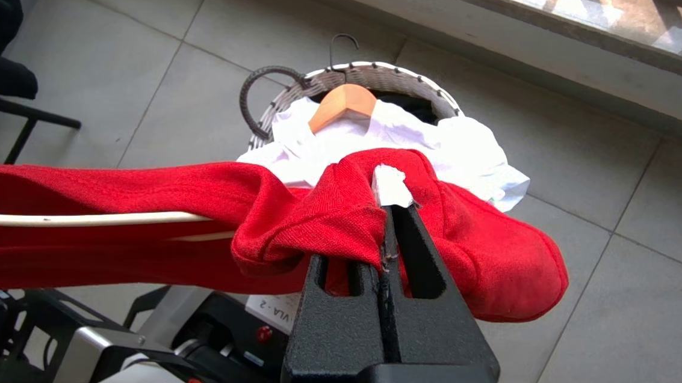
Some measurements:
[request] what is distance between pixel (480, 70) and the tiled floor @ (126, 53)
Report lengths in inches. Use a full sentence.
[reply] The actual distance between pixel (480, 70) and the tiled floor @ (126, 53) is close to 41 in.
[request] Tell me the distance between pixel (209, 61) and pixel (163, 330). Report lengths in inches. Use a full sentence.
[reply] From pixel (209, 61) to pixel (163, 330) it is 29 in.
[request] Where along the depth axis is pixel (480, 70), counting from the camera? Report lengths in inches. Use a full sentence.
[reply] From the lens, pixel (480, 70) is about 37 in away.
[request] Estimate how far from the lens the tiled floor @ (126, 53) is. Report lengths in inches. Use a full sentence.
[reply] The tiled floor @ (126, 53) has a depth from the camera of 47 in.
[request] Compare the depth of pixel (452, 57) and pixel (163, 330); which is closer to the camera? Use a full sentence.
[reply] Of pixel (163, 330) and pixel (452, 57), the one nearer the lens is pixel (163, 330).
